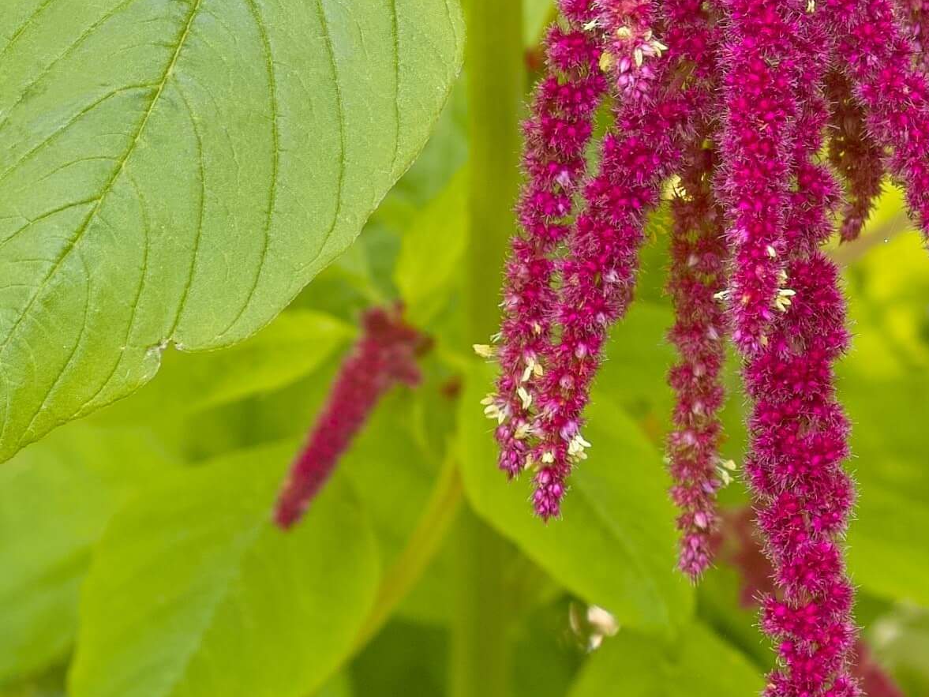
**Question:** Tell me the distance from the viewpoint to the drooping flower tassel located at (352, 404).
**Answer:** 62.8 centimetres

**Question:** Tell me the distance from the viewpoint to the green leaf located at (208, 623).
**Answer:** 61.9 centimetres

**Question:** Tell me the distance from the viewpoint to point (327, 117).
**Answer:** 46.7 centimetres

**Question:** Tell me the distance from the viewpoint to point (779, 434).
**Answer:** 45.8 centimetres

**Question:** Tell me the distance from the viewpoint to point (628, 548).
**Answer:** 59.8 centimetres

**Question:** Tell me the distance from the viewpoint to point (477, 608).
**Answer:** 65.2 centimetres

